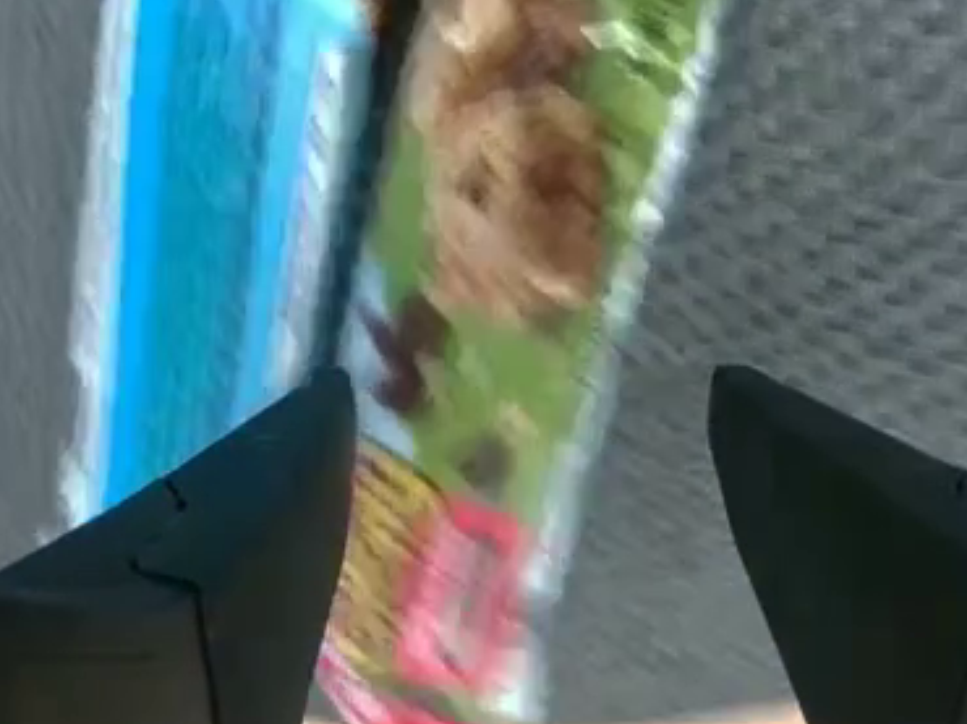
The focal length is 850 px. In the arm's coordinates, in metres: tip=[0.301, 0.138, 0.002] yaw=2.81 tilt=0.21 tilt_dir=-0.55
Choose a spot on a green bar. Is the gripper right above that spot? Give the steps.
Green bar: at (539, 299)
Where the gripper would land: (553, 416)
Error right in the image ≈ -0.001 m
Error up in the image ≈ 0.018 m
Image right, in the arm's axes = (cos(yaw), sin(yaw)) = (cos(2.81), sin(2.81)) = (-0.946, 0.326)
Image up, in the arm's axes = (-sin(yaw), cos(yaw)) = (-0.326, -0.946)
Move = error right × image right + error up × image up = -0.001 × (-0.946, 0.326) + 0.018 × (-0.326, -0.946) = (-0.005, -0.017) m
Goal = tip + move = (0.301, 0.138) + (-0.005, -0.017) = (0.296, 0.121) m
Distance to move = √((-0.005)² + (-0.017)²) = 0.018 m
Lined up (within 0.02 m)? 0.018 < 0.02, so yes
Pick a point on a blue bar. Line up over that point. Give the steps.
Blue bar: at (228, 168)
Where the gripper would land: (553, 416)
Error right in the image ≈ -0.041 m
Error up in the image ≈ 0.030 m
Image right, in the arm's axes = (cos(yaw), sin(yaw)) = (cos(2.81), sin(2.81)) = (-0.946, 0.326)
Image up, in the arm's axes = (-sin(yaw), cos(yaw)) = (-0.326, -0.946)
Move = error right × image right + error up × image up = -0.041 × (-0.946, 0.326) + 0.030 × (-0.326, -0.946) = (0.029, -0.042) m
Goal = tip + move = (0.301, 0.138) + (0.029, -0.042) = (0.330, 0.096) m
Distance to move = √(0.029² + (-0.042)²) = 0.051 m
Lined up before the move (within 0.02 m)? 0.051 ≥ 0.02, so no
